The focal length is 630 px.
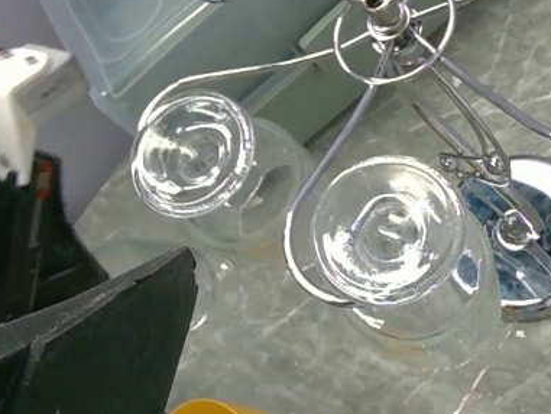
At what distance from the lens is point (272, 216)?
29.1 cm

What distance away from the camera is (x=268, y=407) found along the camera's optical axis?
595 millimetres

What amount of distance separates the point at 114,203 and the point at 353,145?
12.13 inches

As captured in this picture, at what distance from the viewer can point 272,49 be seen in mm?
554

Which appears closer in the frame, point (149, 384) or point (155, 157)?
point (149, 384)

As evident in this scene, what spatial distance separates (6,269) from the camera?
1.262ft

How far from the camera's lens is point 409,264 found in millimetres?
212

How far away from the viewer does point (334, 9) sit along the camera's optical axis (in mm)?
538

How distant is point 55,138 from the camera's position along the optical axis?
2.505 ft

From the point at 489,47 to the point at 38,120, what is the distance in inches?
17.05

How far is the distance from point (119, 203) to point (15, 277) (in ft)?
1.330

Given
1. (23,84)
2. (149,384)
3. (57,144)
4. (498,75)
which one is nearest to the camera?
(149,384)

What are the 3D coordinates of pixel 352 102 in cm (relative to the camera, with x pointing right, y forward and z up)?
(8.1, 65.0, 10.9)

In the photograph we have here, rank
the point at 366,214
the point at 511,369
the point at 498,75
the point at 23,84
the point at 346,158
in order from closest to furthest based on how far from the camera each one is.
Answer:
the point at 366,214, the point at 23,84, the point at 511,369, the point at 498,75, the point at 346,158

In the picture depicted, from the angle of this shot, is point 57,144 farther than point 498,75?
Yes

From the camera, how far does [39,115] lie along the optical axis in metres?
0.365

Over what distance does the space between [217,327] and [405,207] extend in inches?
18.17

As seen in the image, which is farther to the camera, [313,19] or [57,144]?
[57,144]

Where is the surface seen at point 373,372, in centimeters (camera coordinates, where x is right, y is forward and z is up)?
(8.8, 55.4, -14.7)

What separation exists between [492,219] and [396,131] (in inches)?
5.88

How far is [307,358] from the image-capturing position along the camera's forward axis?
1.941 feet

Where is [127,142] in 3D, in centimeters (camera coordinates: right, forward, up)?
(-17.8, 82.6, 8.1)
